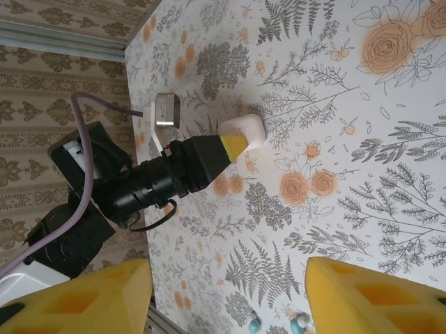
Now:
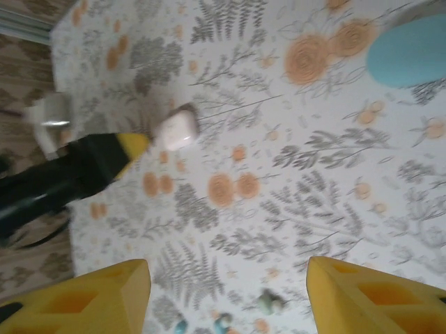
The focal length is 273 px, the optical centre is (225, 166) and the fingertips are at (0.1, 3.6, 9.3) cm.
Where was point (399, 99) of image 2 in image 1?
out of view
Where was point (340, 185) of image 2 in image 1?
[434, 178]
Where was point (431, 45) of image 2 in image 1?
out of view
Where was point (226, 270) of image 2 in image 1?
[301, 268]
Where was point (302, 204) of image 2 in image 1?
[387, 200]
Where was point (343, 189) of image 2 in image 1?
[438, 182]
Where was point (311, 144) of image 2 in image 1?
[396, 135]
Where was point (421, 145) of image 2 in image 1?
out of view
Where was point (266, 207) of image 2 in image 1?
[345, 204]
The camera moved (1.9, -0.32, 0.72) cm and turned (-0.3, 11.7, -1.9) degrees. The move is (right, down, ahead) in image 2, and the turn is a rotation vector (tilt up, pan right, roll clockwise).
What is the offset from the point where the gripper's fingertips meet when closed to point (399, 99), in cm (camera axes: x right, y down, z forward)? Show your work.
Same point in image 1: out of view, so can't triangulate
Depth by eye ≈ 20.9 cm
Right of the camera ≈ 13.6 cm
Down from the camera ≈ -5.2 cm
Offset = (right, down, depth) − fingertips = (13.6, -5.2, 20.9) − (0.1, 3.6, 9.3) = (13.5, -8.8, 11.6) cm
Is that point where the fingertips would close? no
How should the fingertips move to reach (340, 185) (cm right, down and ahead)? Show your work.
Same point in image 1: (434, 178)
Lens distortion: small, but there's too little parallax to triangulate reliably
Depth by eye ≈ 24.3 cm
Right of the camera = (x − centre x) × depth / focal length = (340 − 225) × 24.3 / 273 = 10.2 cm
Down from the camera = (y − centre y) × depth / focal length = (185 − 166) × 24.3 / 273 = 1.7 cm
Offset = (right, down, depth) − fingertips = (10.2, 1.7, 24.3) − (0.1, 3.6, 9.3) = (10.1, -1.9, 15.0) cm
Is that point where the fingertips would close? no
